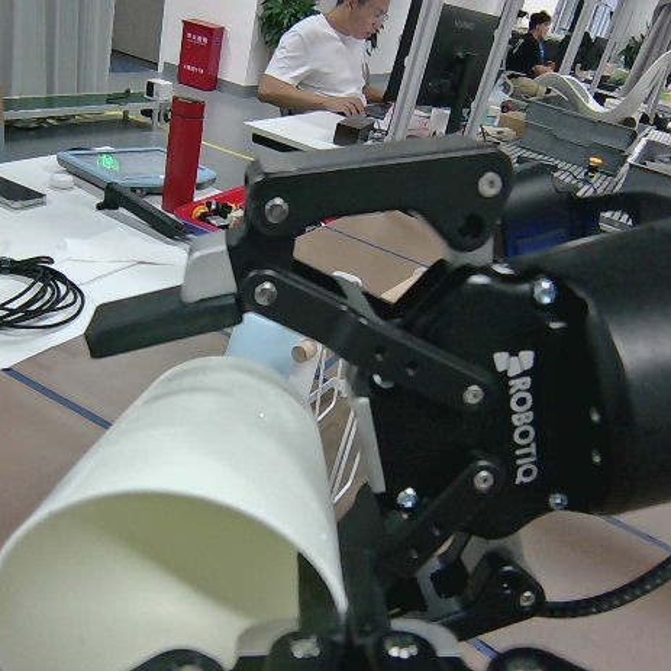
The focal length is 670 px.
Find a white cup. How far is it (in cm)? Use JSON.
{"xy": [163, 547], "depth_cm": 19.2}
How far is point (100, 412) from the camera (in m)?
0.658
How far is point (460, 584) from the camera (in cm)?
20.3
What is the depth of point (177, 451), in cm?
14.6
